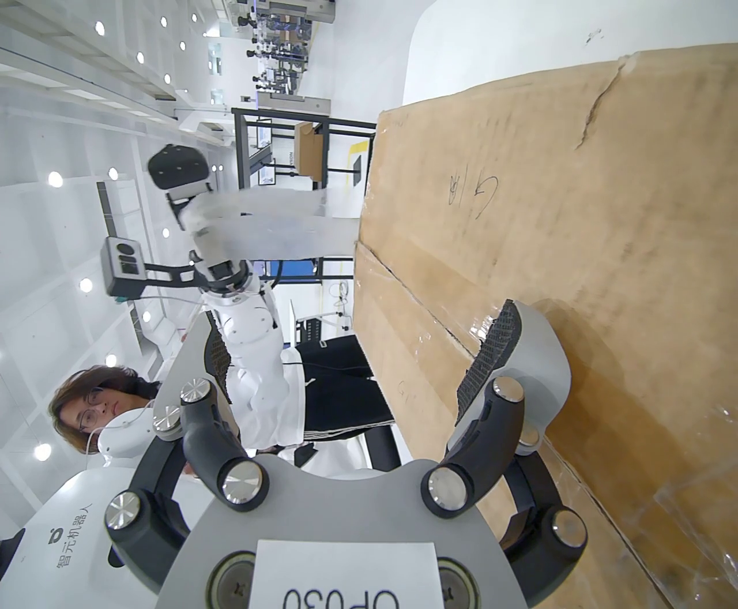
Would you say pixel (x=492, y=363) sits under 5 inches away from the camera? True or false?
true
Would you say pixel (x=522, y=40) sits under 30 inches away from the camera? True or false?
true
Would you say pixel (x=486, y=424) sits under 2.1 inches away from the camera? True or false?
false
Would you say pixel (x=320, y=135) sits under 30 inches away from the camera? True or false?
false
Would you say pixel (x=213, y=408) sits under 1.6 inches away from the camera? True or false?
false
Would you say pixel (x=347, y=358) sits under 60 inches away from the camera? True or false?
true
